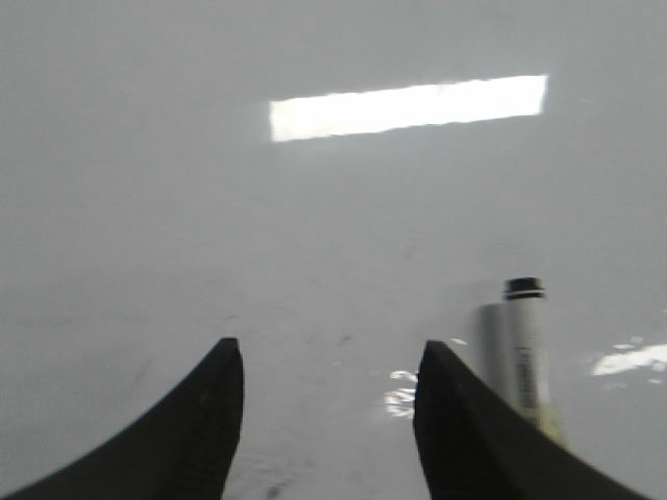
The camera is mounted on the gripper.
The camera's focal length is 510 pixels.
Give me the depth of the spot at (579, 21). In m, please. I'd say 0.28 meters.
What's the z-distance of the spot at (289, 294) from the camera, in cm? Close to 22 centimeters.
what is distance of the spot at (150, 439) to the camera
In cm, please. About 7 centimeters from the camera.
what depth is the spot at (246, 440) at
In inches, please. Maybe 8 inches.
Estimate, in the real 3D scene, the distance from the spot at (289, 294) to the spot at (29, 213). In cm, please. Around 11 centimeters.
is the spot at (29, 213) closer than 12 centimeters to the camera no
